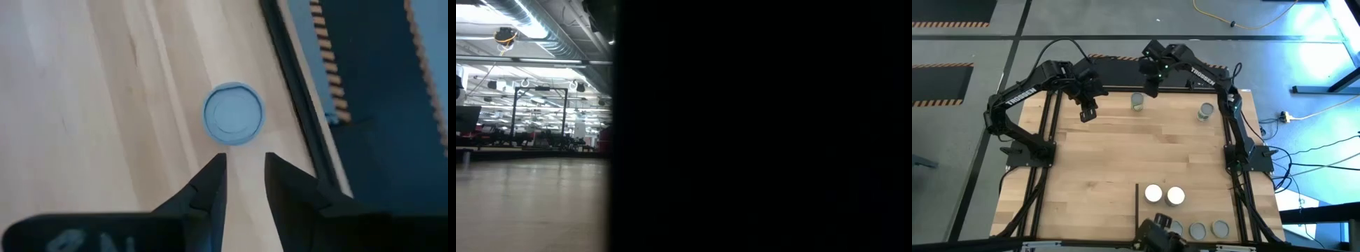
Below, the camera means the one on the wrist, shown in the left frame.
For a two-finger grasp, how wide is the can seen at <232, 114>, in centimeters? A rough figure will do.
About 6 cm
